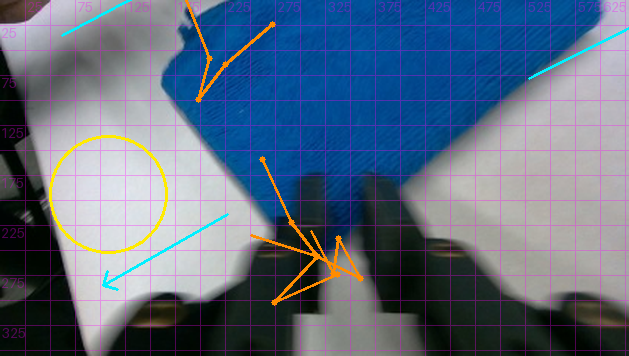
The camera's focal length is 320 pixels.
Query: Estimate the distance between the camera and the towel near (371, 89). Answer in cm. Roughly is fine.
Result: approx. 13 cm
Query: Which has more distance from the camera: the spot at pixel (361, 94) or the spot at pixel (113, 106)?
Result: the spot at pixel (113, 106)
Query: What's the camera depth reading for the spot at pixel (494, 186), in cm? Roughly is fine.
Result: approx. 12 cm
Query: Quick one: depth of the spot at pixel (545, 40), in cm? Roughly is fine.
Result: approx. 11 cm
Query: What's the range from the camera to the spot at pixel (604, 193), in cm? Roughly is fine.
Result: approx. 11 cm
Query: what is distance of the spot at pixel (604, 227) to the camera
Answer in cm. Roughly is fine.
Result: approx. 10 cm
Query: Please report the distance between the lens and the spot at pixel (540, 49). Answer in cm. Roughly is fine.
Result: approx. 10 cm
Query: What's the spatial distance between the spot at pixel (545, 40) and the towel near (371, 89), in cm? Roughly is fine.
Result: approx. 6 cm
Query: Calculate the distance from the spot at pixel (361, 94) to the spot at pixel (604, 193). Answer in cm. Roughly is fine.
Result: approx. 9 cm
